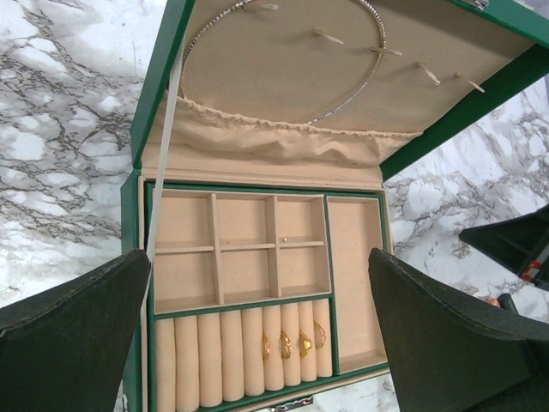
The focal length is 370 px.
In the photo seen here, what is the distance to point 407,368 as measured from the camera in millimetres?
107

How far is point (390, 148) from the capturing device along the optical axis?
1.025 feet

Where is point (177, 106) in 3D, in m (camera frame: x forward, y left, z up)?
(0.216, 0.056, 0.058)

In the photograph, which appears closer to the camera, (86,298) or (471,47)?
(86,298)

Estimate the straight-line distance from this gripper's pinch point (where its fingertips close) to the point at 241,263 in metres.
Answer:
0.137

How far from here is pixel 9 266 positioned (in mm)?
250

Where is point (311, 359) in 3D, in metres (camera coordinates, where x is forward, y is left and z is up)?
(0.290, -0.029, -0.121)

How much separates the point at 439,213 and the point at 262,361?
1.068ft

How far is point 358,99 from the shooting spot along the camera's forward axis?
0.253m

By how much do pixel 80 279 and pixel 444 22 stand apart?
21.6 centimetres

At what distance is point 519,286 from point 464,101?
404mm

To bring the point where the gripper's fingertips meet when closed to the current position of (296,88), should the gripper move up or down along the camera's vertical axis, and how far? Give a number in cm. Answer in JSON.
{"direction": "up", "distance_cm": 9.3}

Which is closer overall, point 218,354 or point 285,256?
point 218,354

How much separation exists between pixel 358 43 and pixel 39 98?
233mm

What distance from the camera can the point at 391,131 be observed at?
30.0 centimetres

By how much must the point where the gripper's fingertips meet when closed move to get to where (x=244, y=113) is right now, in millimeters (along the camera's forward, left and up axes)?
(93, 13, 80)

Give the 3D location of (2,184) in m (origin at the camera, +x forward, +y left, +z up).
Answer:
(0.256, 0.189, 0.015)

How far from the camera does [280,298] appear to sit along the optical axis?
0.934 ft

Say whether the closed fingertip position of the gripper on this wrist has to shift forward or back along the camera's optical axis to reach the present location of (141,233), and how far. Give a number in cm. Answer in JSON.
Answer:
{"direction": "forward", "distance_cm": 9.1}

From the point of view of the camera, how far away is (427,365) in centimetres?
9.3

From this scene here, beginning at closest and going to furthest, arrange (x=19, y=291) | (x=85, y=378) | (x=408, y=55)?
(x=85, y=378)
(x=408, y=55)
(x=19, y=291)

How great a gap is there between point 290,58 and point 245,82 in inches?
1.15

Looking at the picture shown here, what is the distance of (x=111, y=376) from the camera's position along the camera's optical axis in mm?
113

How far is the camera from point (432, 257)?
0.463 meters

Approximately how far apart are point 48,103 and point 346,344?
0.307 meters

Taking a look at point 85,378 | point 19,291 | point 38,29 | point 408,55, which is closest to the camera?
point 85,378

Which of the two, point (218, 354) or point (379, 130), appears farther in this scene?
point (379, 130)
